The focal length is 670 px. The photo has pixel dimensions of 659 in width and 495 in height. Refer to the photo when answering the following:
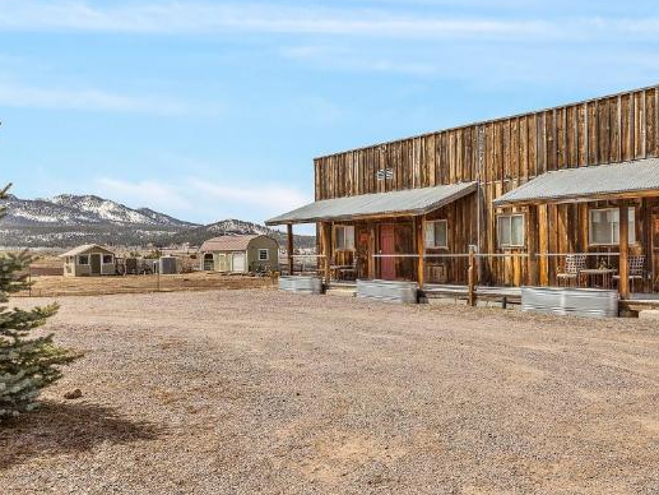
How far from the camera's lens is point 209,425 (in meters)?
6.71

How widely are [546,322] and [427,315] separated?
3.04m

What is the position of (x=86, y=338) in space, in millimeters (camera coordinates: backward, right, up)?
(-12024, -4086, -1566)

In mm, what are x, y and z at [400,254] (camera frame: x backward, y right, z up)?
(-22617, 2482, -248)

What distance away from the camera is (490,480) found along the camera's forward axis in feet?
16.4

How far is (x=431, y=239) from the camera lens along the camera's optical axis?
22956 millimetres

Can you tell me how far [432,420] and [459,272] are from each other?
15.5 meters

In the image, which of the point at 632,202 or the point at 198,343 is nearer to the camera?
the point at 198,343

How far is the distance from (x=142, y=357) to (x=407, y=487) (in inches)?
238

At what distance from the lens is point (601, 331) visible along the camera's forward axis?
1270 centimetres

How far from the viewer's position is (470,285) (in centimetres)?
1815

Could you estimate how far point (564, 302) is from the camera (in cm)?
1568

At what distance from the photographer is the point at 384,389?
7.98 meters

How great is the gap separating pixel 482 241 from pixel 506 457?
1578cm

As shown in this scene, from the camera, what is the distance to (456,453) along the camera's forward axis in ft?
18.5

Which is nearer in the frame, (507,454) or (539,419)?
(507,454)

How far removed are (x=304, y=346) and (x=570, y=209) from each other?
10015mm

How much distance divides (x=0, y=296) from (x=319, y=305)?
1338 cm

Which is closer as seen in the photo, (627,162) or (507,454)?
(507,454)

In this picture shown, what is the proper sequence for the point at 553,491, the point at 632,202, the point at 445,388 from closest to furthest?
the point at 553,491 < the point at 445,388 < the point at 632,202

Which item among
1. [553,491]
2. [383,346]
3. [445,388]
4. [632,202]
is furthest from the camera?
[632,202]

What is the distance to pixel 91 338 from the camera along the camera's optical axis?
474 inches

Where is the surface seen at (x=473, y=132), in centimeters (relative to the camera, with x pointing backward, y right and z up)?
(-2158, 476, 378)
